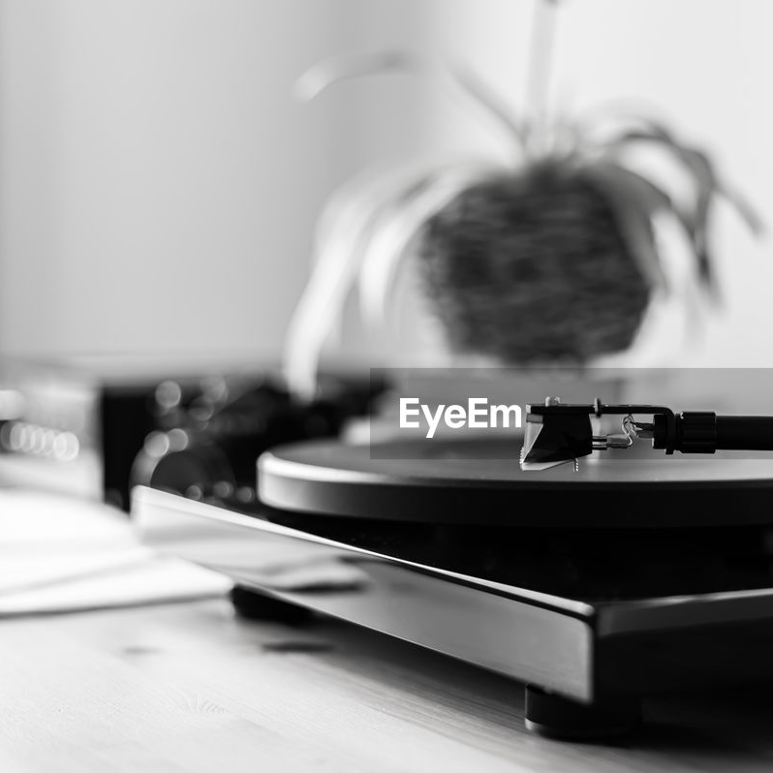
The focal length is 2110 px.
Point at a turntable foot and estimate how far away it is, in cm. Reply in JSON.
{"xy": [579, 716], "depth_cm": 79.1}
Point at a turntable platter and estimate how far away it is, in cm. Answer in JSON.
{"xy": [566, 489], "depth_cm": 86.3}
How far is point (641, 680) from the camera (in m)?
0.732
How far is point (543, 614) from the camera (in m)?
0.744
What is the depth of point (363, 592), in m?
0.842
